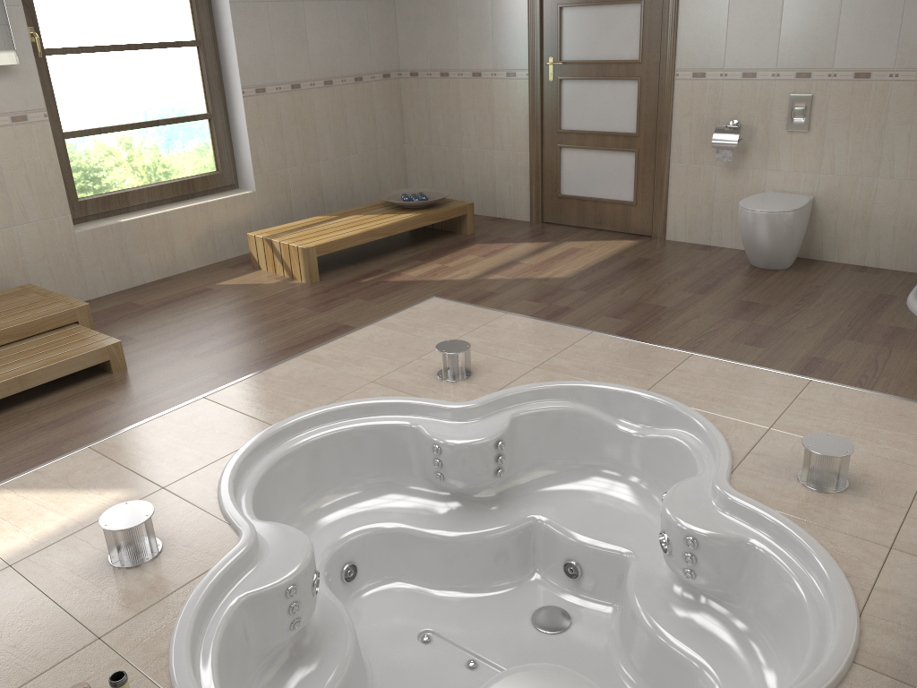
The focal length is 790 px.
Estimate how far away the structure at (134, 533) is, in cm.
231.0
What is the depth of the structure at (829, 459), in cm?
249.8
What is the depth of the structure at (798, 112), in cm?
449.1
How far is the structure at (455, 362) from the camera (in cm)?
338.2
